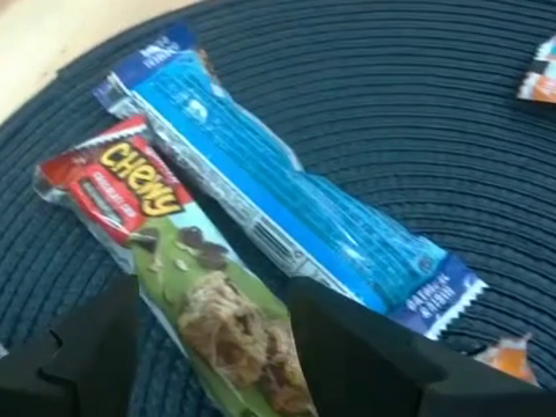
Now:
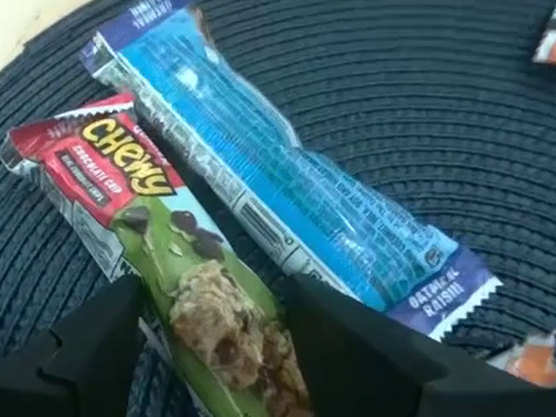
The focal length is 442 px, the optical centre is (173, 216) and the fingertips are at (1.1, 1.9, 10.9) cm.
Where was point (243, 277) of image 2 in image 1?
[248, 285]
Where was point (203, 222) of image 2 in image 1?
[209, 236]
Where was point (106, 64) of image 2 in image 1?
[121, 100]
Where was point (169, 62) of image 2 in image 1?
[180, 98]
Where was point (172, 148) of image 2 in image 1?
[186, 174]
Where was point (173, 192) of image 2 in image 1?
[182, 210]
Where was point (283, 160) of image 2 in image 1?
[289, 183]
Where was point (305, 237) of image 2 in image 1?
[312, 250]
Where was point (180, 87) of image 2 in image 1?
[192, 120]
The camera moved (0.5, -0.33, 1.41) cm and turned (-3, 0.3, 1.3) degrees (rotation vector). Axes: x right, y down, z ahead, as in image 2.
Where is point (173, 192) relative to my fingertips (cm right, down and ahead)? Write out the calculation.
In image 1: (182, 210)
Lens distortion: small
Corrected for the turn = (182, 210) rotated by (3, -0.3, -1.3) degrees = (179, 187)
Parallax in x = 179 - 173 = 6 px, too small to triangulate
Depth ≈ 11.4 cm
Right of the camera = (x - centre x) · depth / focal length = (173 - 173) · 11.4 / 442 = 0.0 cm
Down from the camera = (y - centre y) · depth / focal length = (192 - 216) · 11.4 / 442 = -0.6 cm
Offset = (right, down, depth) - fingertips = (0.0, -0.6, 11.4) - (1.1, 1.9, 10.9) = (-1.1, -2.5, 0.5) cm
Would closing now pinch that exact spot? no
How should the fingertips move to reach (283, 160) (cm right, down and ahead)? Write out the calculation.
In image 1: (289, 183)
Lens distortion: small
Corrected for the turn = (289, 183) rotated by (3, -0.3, -1.3) degrees = (286, 157)
Parallax in x = 286 - 283 = 3 px, too small to triangulate
Depth ≈ 11.9 cm
Right of the camera = (x - centre x) · depth / focal length = (283 - 173) · 11.9 / 442 = 3.0 cm
Down from the camera = (y - centre y) · depth / focal length = (160 - 216) · 11.9 / 442 = -1.5 cm
Offset = (right, down, depth) - fingertips = (3.0, -1.5, 11.9) - (1.1, 1.9, 10.9) = (1.9, -3.4, 1.0) cm
Would closing now pinch that exact spot? no
